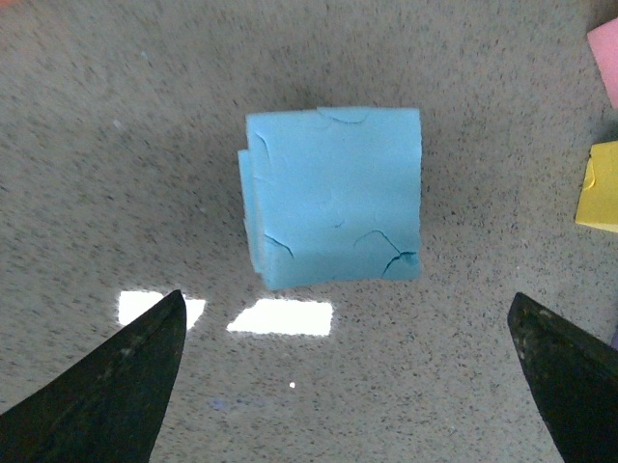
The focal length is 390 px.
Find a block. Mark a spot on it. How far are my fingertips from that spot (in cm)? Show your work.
Where the fingertips would meet: at (347, 307), depth: about 10.2 cm
Block: at (331, 174), depth: about 13.1 cm
Ahead = object depth - fingertip depth = 13.1 - 10.2 = 2.9 cm
Right of the fingertips: about -0.2 cm
Down from the fingertips: about -4.0 cm
Straight-line distance = sqrt(ahead^2 + right^2 + down^2) = sqrt(2.9^2 + (-0.2)^2 + (-4.0)^2) = 4.9 cm
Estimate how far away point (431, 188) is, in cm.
26.7
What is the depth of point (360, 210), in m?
0.134
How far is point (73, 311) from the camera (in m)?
0.230
